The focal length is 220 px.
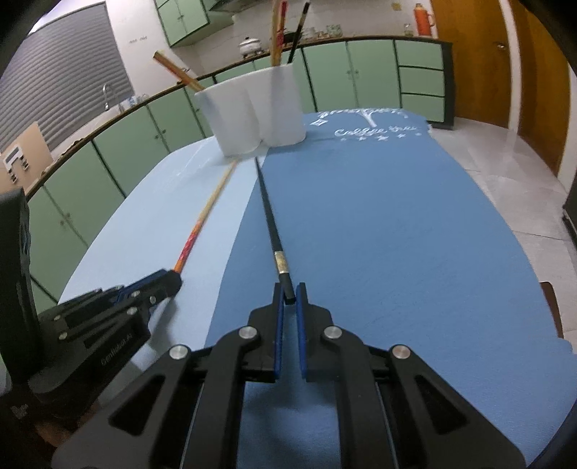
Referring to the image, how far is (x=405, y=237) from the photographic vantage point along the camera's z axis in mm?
147

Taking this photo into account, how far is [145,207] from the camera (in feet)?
0.98

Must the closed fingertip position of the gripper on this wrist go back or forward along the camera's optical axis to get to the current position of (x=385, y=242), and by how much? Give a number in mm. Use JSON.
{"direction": "forward", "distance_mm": 19}

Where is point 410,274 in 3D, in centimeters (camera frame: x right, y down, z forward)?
(7.8, 2.4, 12.6)

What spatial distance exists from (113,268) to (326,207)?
25.8cm

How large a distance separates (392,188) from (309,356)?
17.1cm

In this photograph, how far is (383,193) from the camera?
187 millimetres

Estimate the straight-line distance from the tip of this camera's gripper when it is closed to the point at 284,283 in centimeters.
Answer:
1.0

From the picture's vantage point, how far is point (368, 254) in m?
0.15

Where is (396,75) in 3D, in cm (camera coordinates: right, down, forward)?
(80.8, -121.5, 119.8)

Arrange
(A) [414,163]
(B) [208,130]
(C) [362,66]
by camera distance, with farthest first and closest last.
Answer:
(B) [208,130] → (C) [362,66] → (A) [414,163]

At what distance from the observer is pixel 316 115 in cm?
38.9

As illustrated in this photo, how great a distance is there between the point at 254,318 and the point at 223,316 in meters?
0.06

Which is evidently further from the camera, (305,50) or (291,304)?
(305,50)

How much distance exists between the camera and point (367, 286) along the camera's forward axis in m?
0.13

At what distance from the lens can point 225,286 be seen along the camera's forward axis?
15.5cm

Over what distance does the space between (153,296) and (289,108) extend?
0.913 ft

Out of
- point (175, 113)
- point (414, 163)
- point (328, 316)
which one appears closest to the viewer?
point (328, 316)

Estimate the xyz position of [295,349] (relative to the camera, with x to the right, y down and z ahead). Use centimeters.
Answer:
(0.3, 6.3, 11.2)

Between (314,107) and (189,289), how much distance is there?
1.93 meters

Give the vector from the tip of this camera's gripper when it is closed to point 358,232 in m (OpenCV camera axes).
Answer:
(0.051, -0.039, 0.032)

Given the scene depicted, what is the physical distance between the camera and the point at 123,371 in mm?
113

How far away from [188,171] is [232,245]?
9.24 inches

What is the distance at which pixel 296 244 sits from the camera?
0.17 m

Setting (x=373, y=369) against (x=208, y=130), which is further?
(x=208, y=130)

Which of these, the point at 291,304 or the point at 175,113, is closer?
the point at 291,304

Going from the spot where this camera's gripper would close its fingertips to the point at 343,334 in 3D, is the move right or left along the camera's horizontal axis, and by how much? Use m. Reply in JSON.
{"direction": "right", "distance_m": 0.019}
